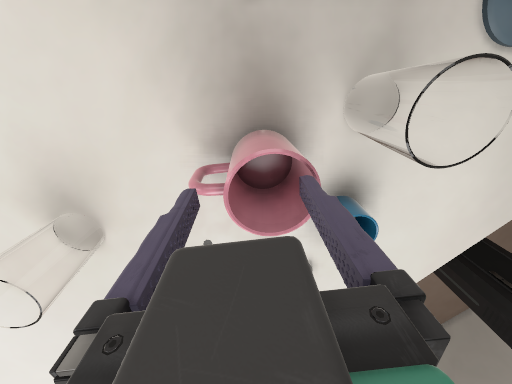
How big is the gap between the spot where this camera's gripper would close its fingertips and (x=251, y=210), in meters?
0.053

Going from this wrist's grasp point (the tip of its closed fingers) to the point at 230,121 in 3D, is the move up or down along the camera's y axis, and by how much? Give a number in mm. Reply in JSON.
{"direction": "up", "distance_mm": 79}

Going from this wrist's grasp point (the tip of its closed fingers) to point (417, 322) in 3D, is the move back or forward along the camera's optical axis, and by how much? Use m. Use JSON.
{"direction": "back", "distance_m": 0.108}

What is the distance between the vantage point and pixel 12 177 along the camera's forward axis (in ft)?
0.831

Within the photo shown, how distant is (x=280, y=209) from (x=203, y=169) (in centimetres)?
9.2

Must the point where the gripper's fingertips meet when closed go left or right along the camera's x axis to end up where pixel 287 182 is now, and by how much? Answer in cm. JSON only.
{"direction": "right", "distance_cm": 4.4}

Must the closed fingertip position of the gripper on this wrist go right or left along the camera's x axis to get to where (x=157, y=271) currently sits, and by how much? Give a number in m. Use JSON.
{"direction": "left", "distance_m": 0.037}

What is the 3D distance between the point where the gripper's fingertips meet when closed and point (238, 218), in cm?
3.2

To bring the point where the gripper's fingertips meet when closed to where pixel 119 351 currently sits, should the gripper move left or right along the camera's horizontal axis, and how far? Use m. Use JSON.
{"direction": "left", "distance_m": 0.027}

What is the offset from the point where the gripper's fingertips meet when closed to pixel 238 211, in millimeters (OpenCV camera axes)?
(-10, 19, 28)

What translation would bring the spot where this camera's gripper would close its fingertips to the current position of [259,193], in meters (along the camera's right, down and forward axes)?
(0.010, 0.002, 0.091)

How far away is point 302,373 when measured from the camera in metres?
0.026

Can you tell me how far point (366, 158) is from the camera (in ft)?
0.875

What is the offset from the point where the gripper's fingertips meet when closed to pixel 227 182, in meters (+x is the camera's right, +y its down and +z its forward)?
(-0.017, -0.007, -0.002)

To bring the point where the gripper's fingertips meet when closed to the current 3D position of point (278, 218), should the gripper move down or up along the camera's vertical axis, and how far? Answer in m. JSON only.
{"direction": "down", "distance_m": 0.027}

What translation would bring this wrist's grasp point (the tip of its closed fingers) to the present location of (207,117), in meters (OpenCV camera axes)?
(-0.048, -0.083, 0.066)

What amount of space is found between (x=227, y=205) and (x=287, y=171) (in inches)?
4.45

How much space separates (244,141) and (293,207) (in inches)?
3.29

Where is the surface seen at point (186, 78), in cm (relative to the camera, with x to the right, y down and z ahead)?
(-7.2, -11.7, 21.7)

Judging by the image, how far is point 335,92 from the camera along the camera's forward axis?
23.1 centimetres
